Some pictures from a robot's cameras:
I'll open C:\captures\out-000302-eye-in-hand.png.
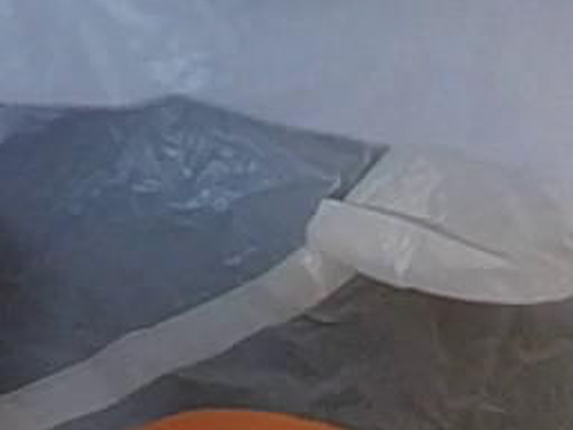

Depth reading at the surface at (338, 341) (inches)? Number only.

5.6

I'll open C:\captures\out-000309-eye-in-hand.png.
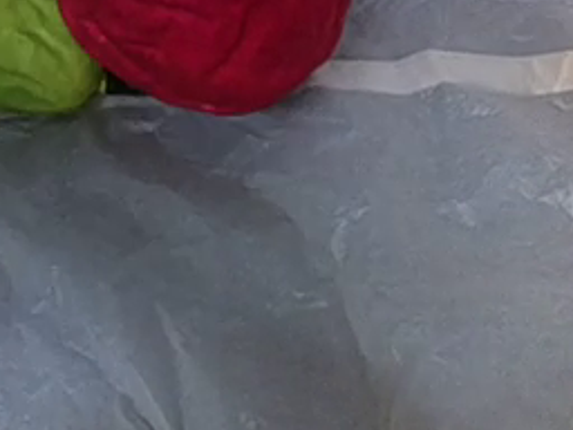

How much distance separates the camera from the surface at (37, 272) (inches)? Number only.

7.4

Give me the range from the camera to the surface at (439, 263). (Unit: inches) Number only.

7.2

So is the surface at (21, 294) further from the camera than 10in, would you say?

no

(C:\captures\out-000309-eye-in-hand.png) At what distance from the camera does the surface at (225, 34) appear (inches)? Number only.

6.2

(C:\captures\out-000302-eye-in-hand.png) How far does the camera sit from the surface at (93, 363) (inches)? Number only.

5.7

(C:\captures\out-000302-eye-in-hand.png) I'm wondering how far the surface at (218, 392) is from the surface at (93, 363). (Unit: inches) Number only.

1.0

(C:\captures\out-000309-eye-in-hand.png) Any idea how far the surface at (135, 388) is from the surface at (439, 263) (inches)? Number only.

3.1

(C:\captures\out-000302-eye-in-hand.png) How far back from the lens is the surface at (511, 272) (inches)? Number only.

5.4

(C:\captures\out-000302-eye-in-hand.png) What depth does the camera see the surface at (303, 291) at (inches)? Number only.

5.7

